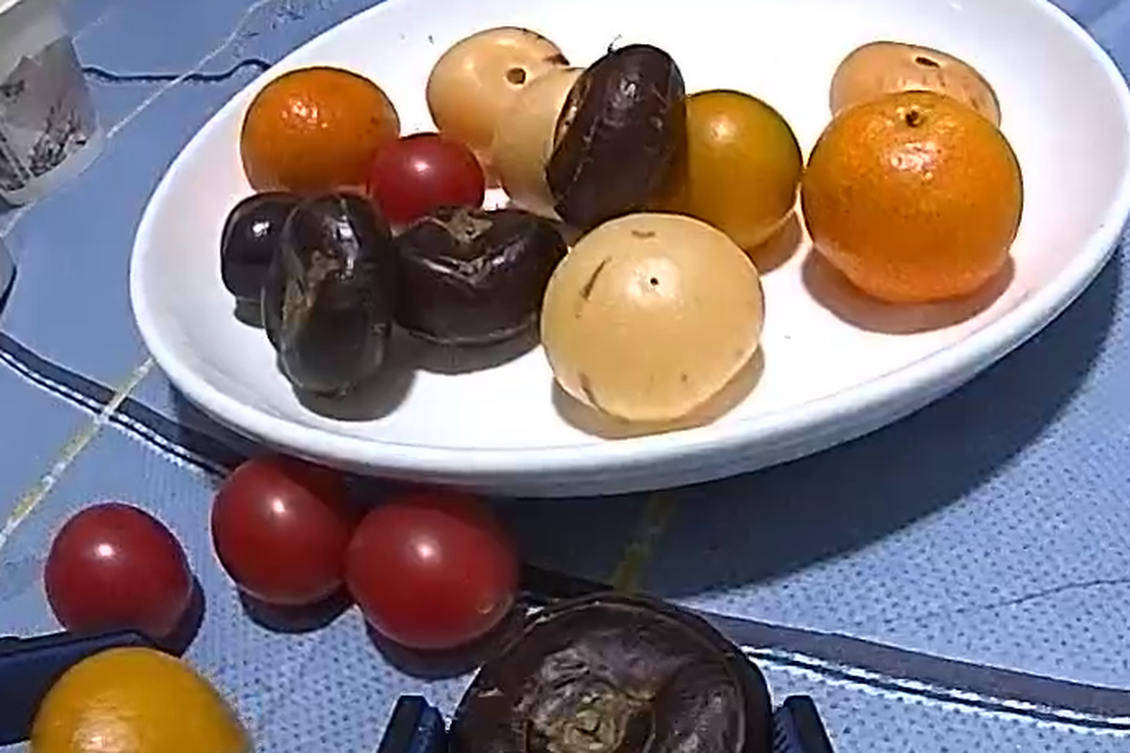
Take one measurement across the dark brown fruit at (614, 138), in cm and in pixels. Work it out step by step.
Real size ≈ 2.6 cm
Endpoints: (555, 138), (685, 138)
Size in the image = 685 − 555 = 130 px
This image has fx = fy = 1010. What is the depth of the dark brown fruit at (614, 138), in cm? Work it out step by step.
Distance = focal length × real size ÷ size in the image = 1010 × 2.6 ÷ 130 = 20.2 cm
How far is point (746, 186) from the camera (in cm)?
20.9
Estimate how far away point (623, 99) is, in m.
0.188
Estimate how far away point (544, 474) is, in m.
0.159
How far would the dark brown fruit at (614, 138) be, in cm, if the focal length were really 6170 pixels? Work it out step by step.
Distance = focal length × real size ÷ size in the image = 6170 × 2.6 ÷ 130 = 123.4 cm
